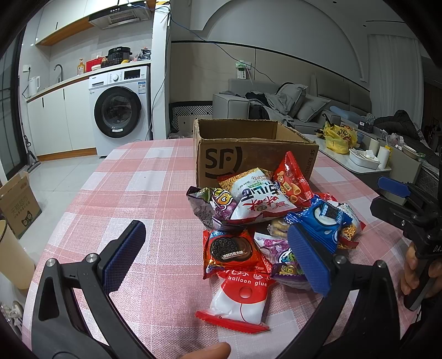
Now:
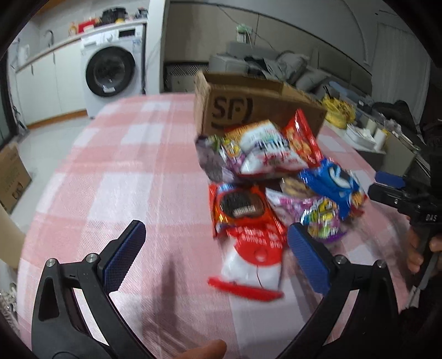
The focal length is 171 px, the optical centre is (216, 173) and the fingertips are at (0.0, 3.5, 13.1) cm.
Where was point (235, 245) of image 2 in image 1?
[221, 285]
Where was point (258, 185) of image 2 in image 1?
[248, 229]
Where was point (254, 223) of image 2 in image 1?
[241, 265]
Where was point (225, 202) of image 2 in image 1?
[215, 247]
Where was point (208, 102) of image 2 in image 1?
[200, 154]
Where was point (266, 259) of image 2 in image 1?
[250, 296]
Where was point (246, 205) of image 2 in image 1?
[235, 249]
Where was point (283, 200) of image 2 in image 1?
[266, 242]
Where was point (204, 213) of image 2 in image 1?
[198, 256]
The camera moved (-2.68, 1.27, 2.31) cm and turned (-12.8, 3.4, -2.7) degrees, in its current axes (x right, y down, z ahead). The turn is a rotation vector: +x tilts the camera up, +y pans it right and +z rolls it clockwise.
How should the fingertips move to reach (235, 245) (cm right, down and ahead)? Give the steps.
Same point in image 1: (221, 285)
Lens distortion: noticeable, but triangulation still works here
With the camera's turn undone = (221, 285) rotated by (12.8, -3.4, 2.7) degrees = (207, 237)
Shift in x = 207 − 235 = -28 px
Pixels from centre = 207 − 216 = -9 px
Depth = (focal length × move right − pixels from centre × move ahead) / shift = (171 × (-2.68) − (-9) × 2.31) / (-28) = (-458.28 − (-20.79)) / (-28) = -437.49 / (-28) = 15.6 cm
Right of the camera ≈ 1.9 cm
Down from the camera ≈ 7.1 cm
Offset = (right, down, depth) − fingertips = (1.9, 7.1, 15.6) − (0.0, 3.5, 13.1) = (1.9, 3.6, 2.5) cm
Would closing now pinch that exact spot? no
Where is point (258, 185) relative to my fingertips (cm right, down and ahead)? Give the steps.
Same point in image 1: (248, 229)
Lens distortion: small
With the camera's turn undone = (248, 229) rotated by (12.8, -3.4, 2.7) degrees = (235, 190)
Shift in x = 235 − 258 = -23 px
Pixels from centre = 235 − 216 = 19 px
Depth = (focal length × move right − pixels from centre × move ahead) / shift = (171 × (-2.68) − 19 × 2.31) / (-23) = (-458.28 − 43.89) / (-23) = -502.17 / (-23) = 21.8 cm
Right of the camera ≈ 5.6 cm
Down from the camera ≈ 1.6 cm
Offset = (right, down, depth) − fingertips = (5.6, 1.6, 21.8) − (0.0, 3.5, 13.1) = (5.6, -1.9, 8.7) cm
Would closing now pinch that exact spot? no
